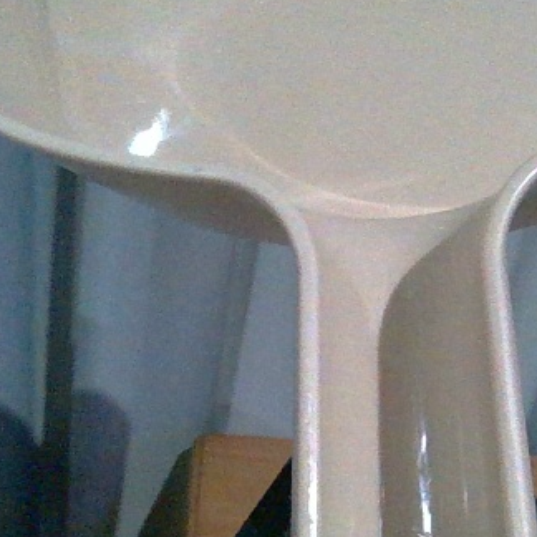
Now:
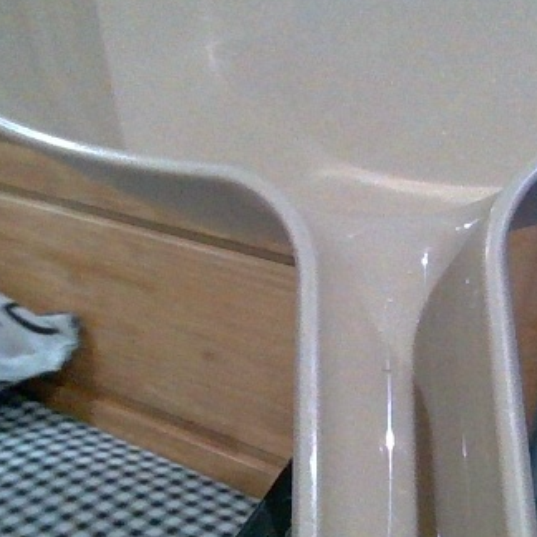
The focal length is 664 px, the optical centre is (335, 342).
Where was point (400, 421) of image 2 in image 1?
moved
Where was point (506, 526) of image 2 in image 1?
on the gripper
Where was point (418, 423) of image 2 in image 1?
moved
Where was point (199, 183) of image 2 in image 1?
on the gripper
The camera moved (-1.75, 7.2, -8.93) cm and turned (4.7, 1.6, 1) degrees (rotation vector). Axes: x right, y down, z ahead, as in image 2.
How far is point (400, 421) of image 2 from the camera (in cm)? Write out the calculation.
In image 1: it moved, so can't triangulate
Depth ≈ 10.0 cm
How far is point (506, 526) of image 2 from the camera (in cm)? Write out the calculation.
In image 1: it moves with the camera, so can't triangulate
Depth ≈ 7.2 cm
